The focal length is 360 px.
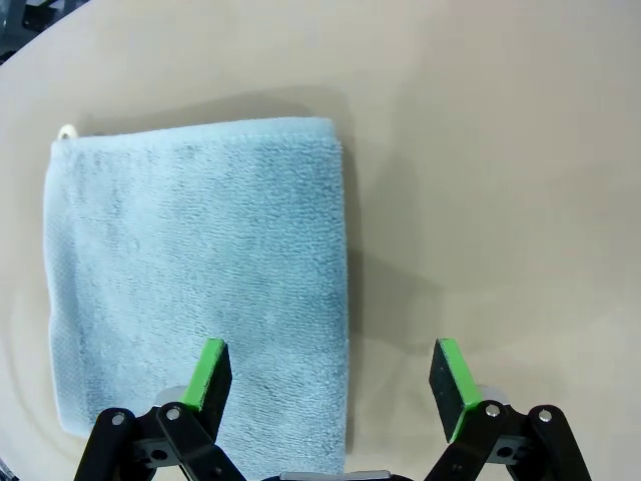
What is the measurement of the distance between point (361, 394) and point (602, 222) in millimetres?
138

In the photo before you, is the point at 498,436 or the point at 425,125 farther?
the point at 425,125

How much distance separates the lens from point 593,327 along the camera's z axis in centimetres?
13.2

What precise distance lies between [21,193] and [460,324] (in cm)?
29.6

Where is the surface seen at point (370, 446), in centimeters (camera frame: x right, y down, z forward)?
(2.6, 10.7, 17.5)

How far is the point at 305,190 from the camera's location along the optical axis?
0.444ft

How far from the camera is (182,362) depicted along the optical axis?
0.567ft

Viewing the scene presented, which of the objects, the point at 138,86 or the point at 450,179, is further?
the point at 138,86

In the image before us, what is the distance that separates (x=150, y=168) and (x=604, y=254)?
0.676 ft

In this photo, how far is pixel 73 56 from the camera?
163mm

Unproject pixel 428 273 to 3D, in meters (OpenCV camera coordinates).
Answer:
(0.044, 0.010, 0.146)

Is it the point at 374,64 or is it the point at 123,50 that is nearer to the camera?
the point at 374,64

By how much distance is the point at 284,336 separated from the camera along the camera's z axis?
15.3 centimetres

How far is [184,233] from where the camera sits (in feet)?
0.502

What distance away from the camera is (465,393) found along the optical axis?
0.305 ft

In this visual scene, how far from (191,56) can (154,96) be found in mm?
28

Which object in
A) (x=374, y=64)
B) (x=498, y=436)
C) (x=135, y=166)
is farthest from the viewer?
(x=135, y=166)

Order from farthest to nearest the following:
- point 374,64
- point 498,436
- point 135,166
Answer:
point 135,166
point 374,64
point 498,436

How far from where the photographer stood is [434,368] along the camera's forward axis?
12.3 cm

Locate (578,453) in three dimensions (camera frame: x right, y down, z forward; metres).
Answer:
(0.063, 0.050, 0.062)

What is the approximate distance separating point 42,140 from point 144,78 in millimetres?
101

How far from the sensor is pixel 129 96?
16.0cm

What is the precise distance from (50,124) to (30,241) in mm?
90
